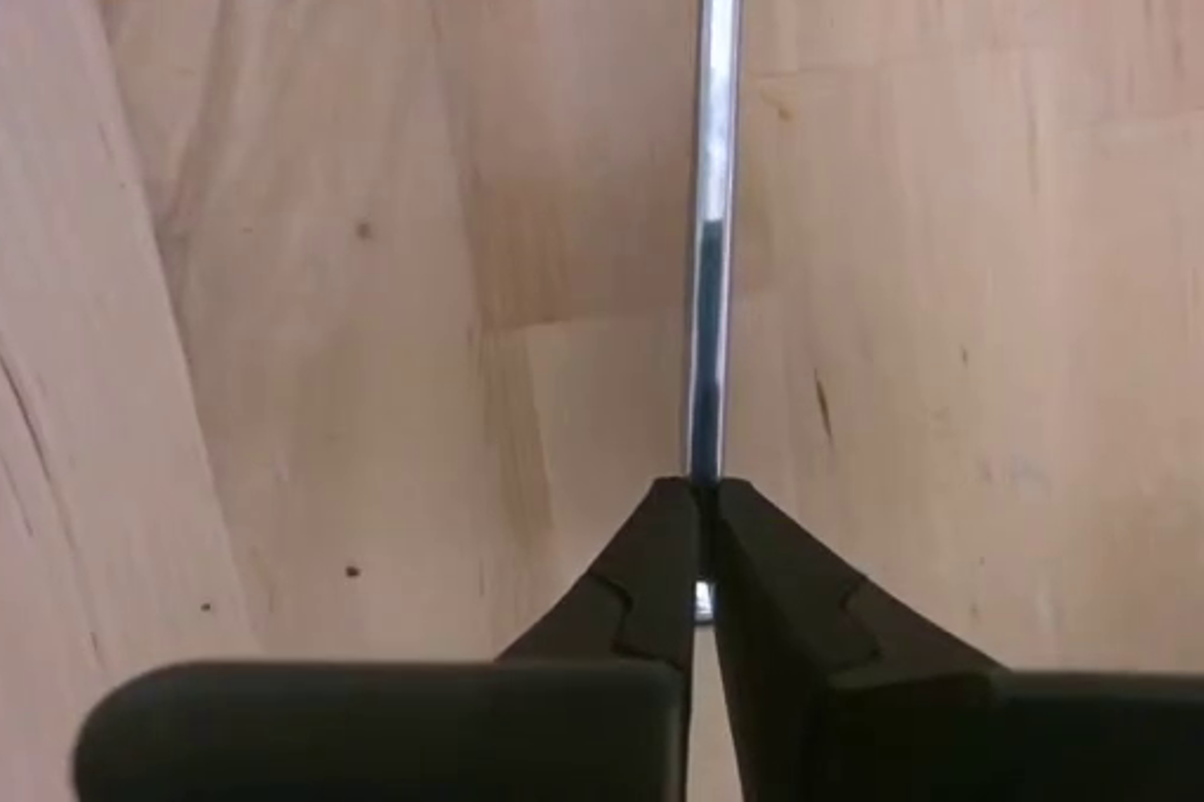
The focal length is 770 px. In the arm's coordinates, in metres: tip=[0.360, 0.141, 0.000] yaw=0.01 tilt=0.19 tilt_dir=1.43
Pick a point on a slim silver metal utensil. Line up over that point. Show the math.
Slim silver metal utensil: pixel (714, 213)
Where the gripper would land: (711, 502)
Error right in the image ≈ -0.001 m
Error up in the image ≈ 0.041 m
Image right, in the arm's axes = (cos(yaw), sin(yaw)) = (cos(0.01), sin(0.01)) = (1.000, 0.010)
Image up, in the arm's axes = (-sin(yaw), cos(yaw)) = (-0.010, 1.000)
Move = error right × image right + error up × image up = -0.001 × (1.000, 0.010) + 0.041 × (-0.010, 1.000) = (-0.001, 0.041) m
Target = tip + move = (0.360, 0.141) + (-0.001, 0.041) = (0.359, 0.182) m
Distance to move = √((-0.001)² + 0.041²) = 0.041 m
Lined up before moving (within 0.02 m)? 0.041 ≥ 0.02, so no
